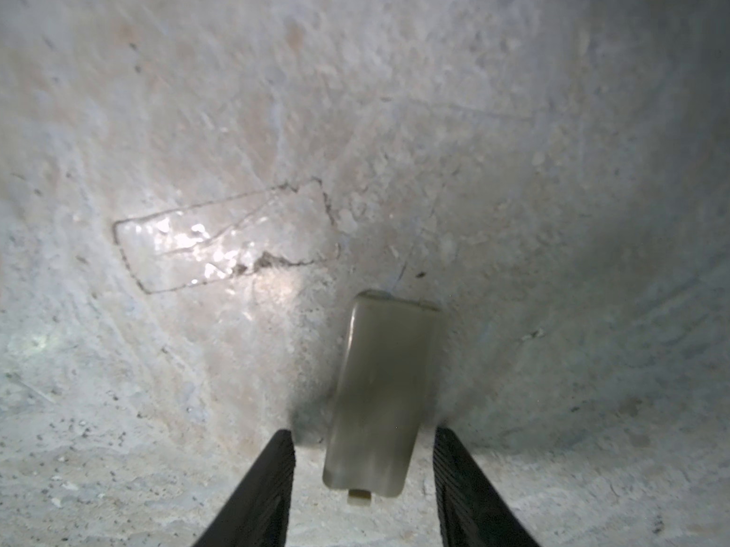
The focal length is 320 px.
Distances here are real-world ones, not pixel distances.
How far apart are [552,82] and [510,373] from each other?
0.07 meters

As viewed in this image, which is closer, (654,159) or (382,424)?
(654,159)

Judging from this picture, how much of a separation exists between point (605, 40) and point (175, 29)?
3.15 inches

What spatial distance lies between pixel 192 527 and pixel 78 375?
2.74 inches

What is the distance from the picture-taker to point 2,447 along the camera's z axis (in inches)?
4.29

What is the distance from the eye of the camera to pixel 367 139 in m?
0.07

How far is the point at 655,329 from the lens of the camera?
79 mm

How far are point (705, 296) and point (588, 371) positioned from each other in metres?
0.03

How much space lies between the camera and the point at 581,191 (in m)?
0.07

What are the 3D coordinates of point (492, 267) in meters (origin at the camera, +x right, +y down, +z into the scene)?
(0.030, -0.001, 0.075)

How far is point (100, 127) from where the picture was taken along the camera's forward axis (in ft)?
0.22

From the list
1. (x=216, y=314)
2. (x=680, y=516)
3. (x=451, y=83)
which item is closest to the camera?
(x=451, y=83)

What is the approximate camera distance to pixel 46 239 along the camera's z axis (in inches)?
3.07

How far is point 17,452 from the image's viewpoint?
110mm

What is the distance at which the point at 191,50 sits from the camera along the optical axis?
61 millimetres

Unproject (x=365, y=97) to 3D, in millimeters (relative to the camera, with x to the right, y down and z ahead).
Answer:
(0, -33, 62)

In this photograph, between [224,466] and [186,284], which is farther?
[224,466]

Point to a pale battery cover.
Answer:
(381, 389)
